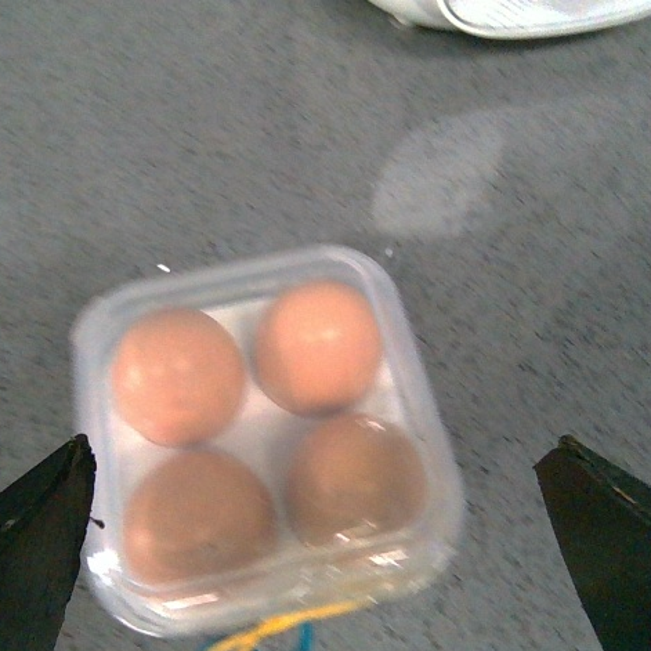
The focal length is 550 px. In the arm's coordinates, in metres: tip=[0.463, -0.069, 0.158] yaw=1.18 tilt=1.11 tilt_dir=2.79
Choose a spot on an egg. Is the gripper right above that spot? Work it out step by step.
Egg: pixel (178, 366)
Spot straight below the gripper: (311, 524)
Offset right in the image: about -0.035 m
Offset up in the image: about 0.038 m
Image right, in the arm's axes = (cos(yaw), sin(yaw)) = (cos(1.18), sin(1.18)) = (0.381, 0.925)
Image up, in the arm's axes = (-sin(yaw), cos(yaw)) = (-0.925, 0.381)
Move = offset right * image right + offset up * image up = -0.035 * (0.381, 0.925) + 0.038 * (-0.925, 0.381) = (-0.048, -0.018) m
New position = tip + move = (0.463, -0.069) + (-0.048, -0.018) = (0.415, -0.087) m
Length of the move = sqrt((-0.048)^2 + (-0.018)^2) = 0.051 m
Lined up (within 0.02 m)? 0.051 >= 0.02, so no
